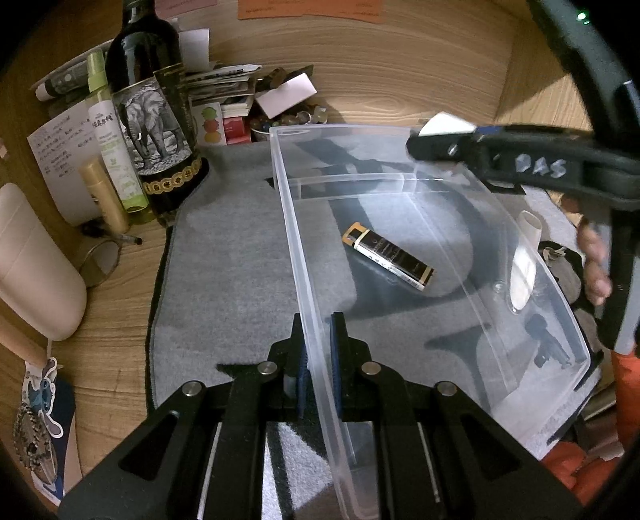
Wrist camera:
Please give distance of the spot at pixel column 444, row 219 from the spot at pixel column 387, row 200.
A. 95 mm
B. 64 mm
B
Determine whether the spot at pixel column 155, row 225 is positioned farther from the camera than the spot at pixel column 389, row 331.
A. No
B. Yes
B
In three-dimensional space, how far apart are the spot at pixel column 339, row 216 and the spot at pixel column 279, row 357?
A. 168 mm
B. 301 mm
C. 542 mm
A
